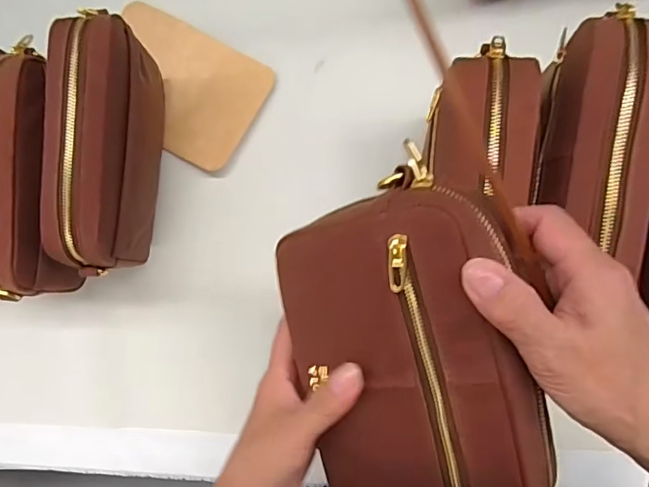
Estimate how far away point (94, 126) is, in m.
0.379
